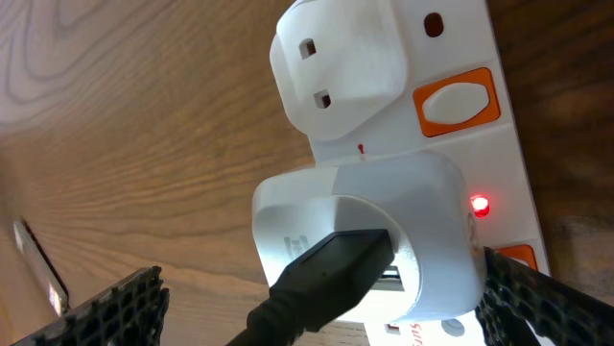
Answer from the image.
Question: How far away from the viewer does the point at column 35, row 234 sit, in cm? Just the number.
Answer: 48.6

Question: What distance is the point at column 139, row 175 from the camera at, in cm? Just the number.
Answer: 25.5

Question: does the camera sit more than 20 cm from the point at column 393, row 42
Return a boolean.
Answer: false

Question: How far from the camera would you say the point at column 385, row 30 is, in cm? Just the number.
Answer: 9.0

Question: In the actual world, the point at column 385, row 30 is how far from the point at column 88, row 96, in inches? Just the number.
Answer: 11.1

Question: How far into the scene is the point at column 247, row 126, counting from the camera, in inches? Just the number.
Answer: 6.9

